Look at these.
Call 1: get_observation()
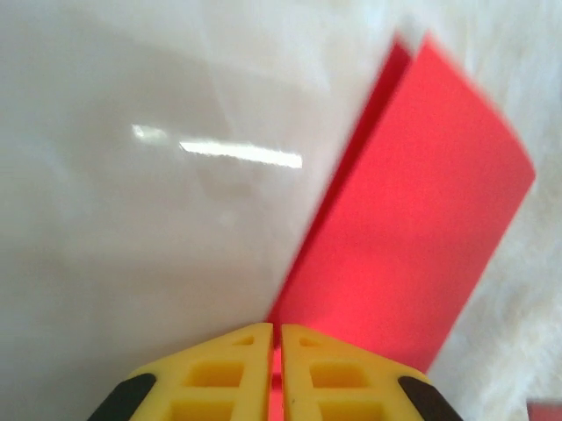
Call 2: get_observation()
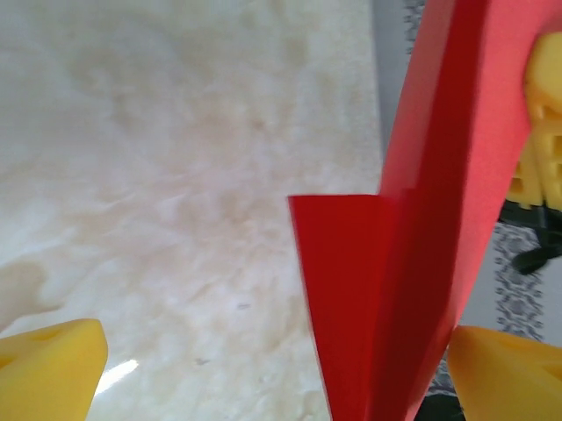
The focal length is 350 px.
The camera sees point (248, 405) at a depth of 273 mm.
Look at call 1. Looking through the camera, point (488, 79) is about 114 mm away.
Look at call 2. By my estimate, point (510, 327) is 662 mm from the camera.
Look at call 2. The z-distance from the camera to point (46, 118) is 155 mm.
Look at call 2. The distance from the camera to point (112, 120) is 183 mm.
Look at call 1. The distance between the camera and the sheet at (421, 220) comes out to 109 mm.
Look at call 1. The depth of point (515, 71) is 122 mm.
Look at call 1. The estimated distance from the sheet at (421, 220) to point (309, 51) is 64 mm.
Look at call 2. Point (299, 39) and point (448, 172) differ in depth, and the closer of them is point (448, 172).
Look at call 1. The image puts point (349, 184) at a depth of 90 mm.
